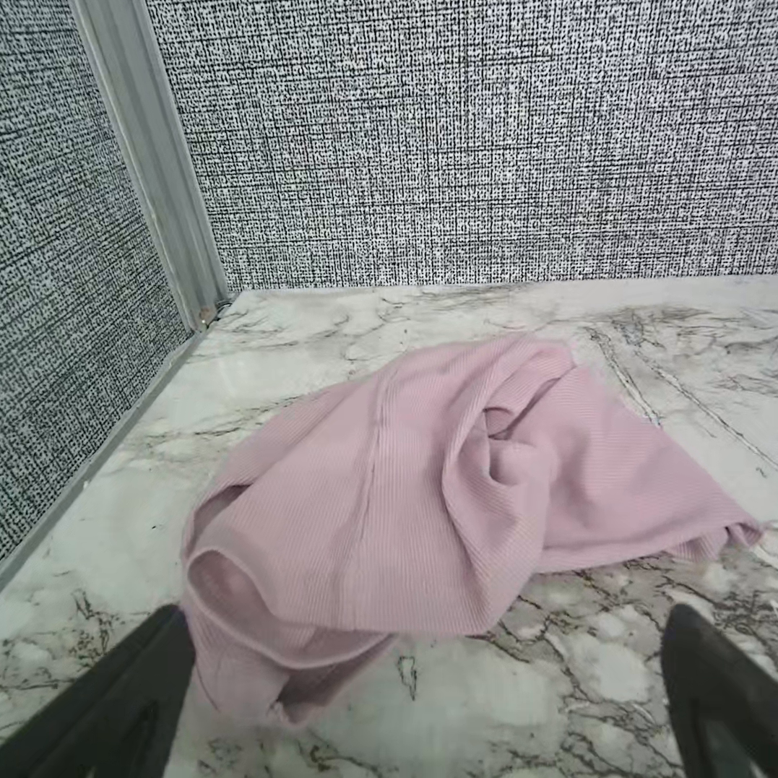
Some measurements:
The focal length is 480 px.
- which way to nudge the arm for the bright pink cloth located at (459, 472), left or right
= right
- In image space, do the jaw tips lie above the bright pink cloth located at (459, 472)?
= no
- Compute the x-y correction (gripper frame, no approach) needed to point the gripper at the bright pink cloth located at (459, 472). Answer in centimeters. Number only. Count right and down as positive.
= 2.1, 5.6
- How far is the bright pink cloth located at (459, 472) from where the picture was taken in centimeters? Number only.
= 22.2
